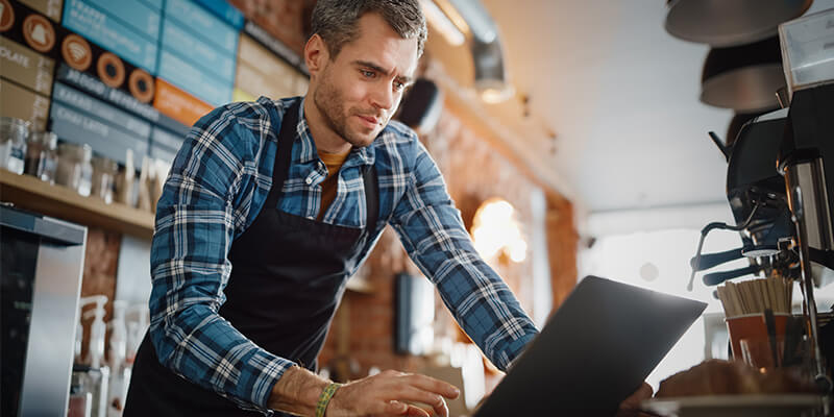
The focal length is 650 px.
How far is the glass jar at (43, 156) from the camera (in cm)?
176.9
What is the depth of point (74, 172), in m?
1.854
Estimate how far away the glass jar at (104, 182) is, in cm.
195.5
